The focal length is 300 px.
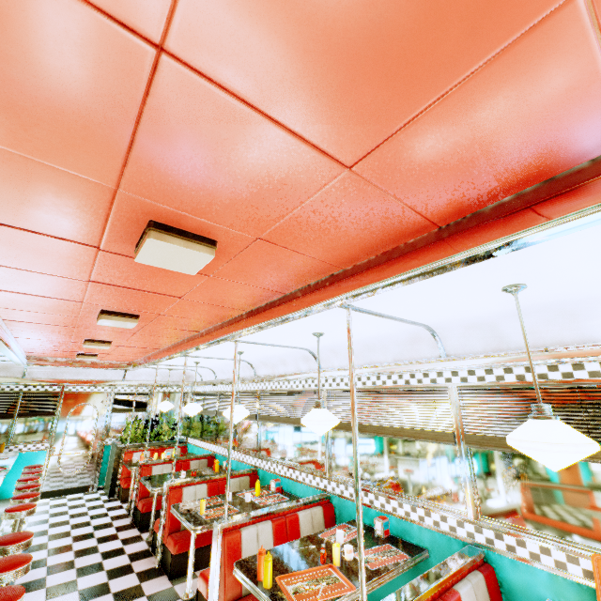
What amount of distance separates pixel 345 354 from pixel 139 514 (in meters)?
5.24

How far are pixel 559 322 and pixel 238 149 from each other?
2.82 meters

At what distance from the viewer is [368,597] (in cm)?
350

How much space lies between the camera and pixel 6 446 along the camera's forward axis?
7.19 meters

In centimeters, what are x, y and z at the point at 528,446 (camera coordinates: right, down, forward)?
(125, 80, 166)

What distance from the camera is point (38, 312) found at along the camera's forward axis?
3.05m

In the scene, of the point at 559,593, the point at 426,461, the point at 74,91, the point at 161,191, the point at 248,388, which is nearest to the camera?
the point at 74,91

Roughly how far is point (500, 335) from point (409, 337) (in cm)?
89

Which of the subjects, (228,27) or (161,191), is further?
(161,191)

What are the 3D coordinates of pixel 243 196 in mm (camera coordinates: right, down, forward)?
(-242, -442, 1280)

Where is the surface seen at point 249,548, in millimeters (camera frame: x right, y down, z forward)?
(-560, 2715, 3285)

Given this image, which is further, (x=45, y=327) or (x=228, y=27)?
(x=45, y=327)

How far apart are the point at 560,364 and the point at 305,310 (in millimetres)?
2216

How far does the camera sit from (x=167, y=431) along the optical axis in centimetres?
885

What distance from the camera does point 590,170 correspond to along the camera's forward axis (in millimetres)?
1090

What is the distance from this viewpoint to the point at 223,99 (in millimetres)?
858

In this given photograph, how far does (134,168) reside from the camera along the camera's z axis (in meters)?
1.12

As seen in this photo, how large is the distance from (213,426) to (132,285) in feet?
20.9

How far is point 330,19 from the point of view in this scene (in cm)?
68

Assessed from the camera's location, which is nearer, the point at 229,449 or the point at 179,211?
the point at 179,211

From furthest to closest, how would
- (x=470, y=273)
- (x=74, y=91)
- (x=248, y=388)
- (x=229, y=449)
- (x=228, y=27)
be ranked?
(x=248, y=388) > (x=229, y=449) > (x=470, y=273) > (x=74, y=91) > (x=228, y=27)

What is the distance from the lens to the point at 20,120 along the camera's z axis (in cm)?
93

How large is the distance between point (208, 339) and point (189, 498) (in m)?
3.02
